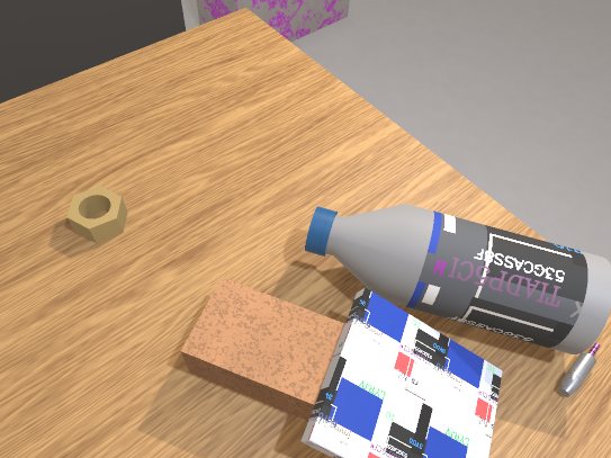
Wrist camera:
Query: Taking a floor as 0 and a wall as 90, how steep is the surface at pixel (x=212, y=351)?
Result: 0 degrees.
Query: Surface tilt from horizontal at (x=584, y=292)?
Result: 22 degrees.
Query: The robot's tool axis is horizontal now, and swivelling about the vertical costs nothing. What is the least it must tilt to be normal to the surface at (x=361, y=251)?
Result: 35 degrees.
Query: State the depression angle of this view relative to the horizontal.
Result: 54 degrees.
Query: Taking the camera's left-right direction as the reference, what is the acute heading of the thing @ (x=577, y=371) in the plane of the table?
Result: 44 degrees.
